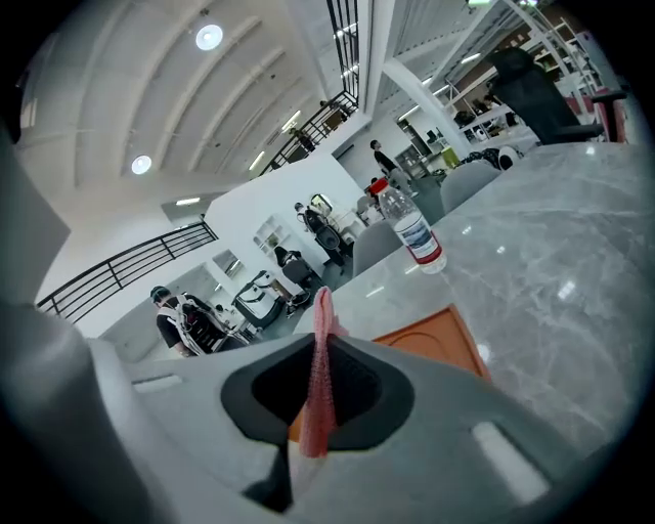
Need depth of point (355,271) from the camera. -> 2.5 feet
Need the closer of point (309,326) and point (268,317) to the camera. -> point (309,326)
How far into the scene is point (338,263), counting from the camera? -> 10.4 feet
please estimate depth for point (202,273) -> 12.8 feet
